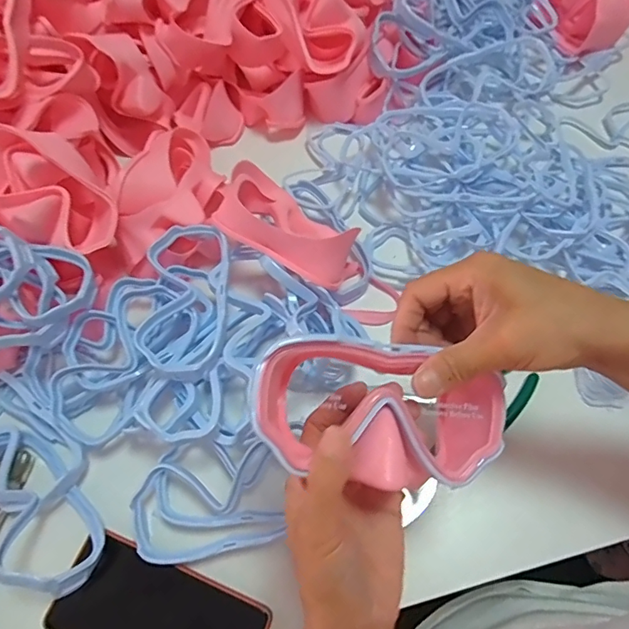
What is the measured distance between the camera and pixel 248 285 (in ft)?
1.653

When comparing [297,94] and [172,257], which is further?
[297,94]

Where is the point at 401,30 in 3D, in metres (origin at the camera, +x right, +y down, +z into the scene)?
(0.103, -0.339, 0.569)

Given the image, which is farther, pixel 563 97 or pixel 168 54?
pixel 563 97

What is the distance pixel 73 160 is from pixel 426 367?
1.262 ft

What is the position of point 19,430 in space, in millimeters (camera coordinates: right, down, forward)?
(-265, 104, 429)

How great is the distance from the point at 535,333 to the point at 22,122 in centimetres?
51.0

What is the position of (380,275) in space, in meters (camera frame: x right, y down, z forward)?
(0.069, -0.040, 0.496)

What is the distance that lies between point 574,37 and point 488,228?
34.9cm

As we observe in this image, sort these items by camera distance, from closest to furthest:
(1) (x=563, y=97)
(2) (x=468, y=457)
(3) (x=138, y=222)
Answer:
1. (2) (x=468, y=457)
2. (3) (x=138, y=222)
3. (1) (x=563, y=97)

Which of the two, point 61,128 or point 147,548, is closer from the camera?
point 147,548

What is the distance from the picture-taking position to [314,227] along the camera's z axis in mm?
496

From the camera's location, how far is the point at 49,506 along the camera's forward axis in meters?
0.399

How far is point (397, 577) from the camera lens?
273 millimetres

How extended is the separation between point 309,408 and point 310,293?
4.20 inches

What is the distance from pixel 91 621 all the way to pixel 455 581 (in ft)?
0.930

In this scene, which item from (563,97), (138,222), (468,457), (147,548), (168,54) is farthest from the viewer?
(563,97)

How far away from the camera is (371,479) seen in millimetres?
250

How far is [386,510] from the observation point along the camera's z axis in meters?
0.290

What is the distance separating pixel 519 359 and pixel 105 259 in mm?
426

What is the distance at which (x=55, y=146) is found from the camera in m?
0.443

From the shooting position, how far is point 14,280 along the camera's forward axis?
40.5cm

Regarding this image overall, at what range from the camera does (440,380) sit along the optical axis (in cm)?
26.1
